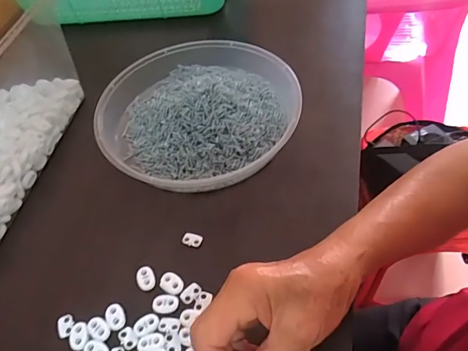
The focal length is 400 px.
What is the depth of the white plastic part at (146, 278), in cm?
36.8
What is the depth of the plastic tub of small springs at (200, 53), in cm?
47.4
